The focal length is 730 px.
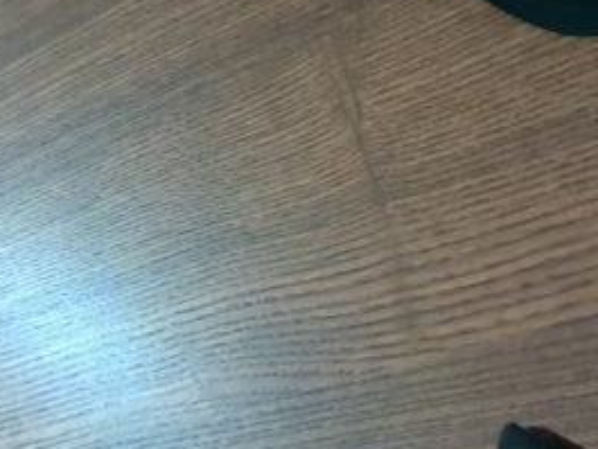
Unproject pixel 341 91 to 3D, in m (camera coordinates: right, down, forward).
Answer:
(0.012, -0.041, 0.230)

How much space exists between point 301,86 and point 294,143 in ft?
0.059

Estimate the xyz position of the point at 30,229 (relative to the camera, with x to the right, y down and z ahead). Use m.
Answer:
(-0.103, 0.002, 0.270)

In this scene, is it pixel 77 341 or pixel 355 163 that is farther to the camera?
pixel 77 341

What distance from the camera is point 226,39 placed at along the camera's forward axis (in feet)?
0.798

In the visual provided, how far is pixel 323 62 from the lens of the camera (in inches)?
9.13

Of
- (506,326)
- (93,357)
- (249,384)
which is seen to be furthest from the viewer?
(93,357)

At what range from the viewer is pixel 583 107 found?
20.8 cm

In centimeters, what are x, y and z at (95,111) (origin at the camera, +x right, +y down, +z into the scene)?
(-7.5, -4.2, 26.1)

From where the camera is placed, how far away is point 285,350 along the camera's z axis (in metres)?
0.235

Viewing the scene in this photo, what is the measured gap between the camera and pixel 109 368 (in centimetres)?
25.7

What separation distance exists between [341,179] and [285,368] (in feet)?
0.203

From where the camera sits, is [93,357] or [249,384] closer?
[249,384]

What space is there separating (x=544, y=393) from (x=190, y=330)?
0.350 feet

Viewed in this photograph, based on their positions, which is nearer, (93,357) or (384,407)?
(384,407)

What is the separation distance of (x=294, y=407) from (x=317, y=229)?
0.056m

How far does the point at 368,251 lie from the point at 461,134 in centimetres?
4.3

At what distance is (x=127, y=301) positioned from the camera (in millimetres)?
255

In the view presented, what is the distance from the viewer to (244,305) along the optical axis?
0.786ft

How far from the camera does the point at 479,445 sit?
0.216 metres

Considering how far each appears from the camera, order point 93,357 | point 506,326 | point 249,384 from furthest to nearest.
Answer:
1. point 93,357
2. point 249,384
3. point 506,326

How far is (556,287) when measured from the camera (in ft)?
0.691

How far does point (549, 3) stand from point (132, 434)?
0.185 metres
